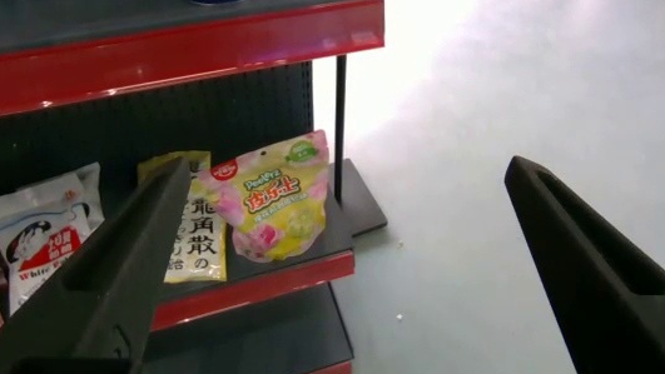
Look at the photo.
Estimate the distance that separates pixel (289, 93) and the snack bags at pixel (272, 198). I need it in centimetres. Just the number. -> 27.1
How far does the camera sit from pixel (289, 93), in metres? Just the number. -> 0.765
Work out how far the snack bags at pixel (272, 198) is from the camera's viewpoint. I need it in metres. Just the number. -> 0.573
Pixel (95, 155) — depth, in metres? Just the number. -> 0.729
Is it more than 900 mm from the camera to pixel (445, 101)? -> Yes
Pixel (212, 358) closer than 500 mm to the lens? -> No
